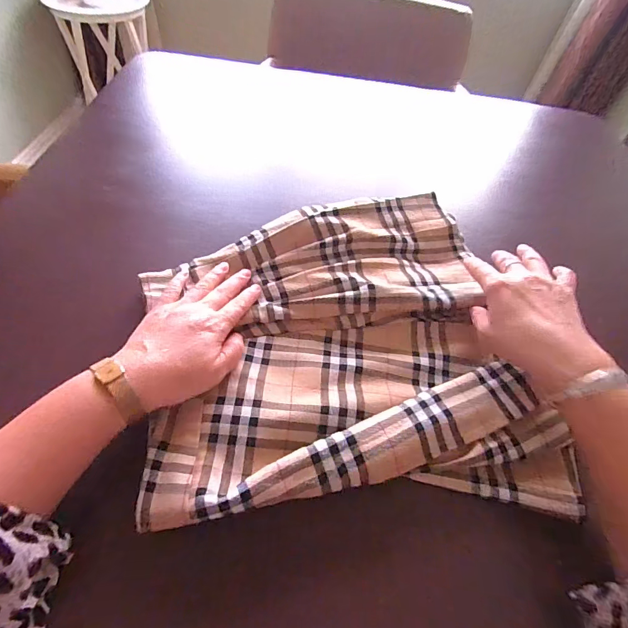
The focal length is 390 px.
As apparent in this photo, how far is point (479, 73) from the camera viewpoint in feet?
7.230

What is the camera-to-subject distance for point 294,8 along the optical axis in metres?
1.111

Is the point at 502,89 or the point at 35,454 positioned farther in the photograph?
the point at 502,89

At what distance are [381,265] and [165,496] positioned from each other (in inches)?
11.97

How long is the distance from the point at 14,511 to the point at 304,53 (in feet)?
4.403

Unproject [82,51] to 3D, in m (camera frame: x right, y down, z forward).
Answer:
(-0.948, -1.076, 1.563)

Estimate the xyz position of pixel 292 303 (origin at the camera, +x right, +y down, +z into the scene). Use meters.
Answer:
(-0.022, -0.010, 0.397)

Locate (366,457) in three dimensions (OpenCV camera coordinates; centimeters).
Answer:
(4.1, 11.2, 30.8)

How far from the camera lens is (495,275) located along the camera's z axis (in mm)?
368

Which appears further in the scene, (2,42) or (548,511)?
(2,42)

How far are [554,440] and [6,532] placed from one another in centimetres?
41.5

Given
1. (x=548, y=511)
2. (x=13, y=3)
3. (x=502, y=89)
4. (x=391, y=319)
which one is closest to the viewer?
(x=548, y=511)

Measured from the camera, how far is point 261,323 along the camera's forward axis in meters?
0.393

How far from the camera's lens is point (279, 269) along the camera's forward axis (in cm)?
42.6

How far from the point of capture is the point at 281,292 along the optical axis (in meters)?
0.405

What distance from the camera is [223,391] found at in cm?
34.5

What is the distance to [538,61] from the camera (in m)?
1.976

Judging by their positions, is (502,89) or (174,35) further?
(502,89)

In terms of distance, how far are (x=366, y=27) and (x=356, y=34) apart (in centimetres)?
3.3

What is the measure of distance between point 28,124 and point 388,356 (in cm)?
196.9

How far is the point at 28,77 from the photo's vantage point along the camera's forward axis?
1571 millimetres

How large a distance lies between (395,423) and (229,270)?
0.231 meters

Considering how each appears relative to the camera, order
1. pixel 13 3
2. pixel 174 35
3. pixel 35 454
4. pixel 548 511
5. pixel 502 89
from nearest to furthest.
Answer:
pixel 35 454 < pixel 548 511 < pixel 13 3 < pixel 174 35 < pixel 502 89
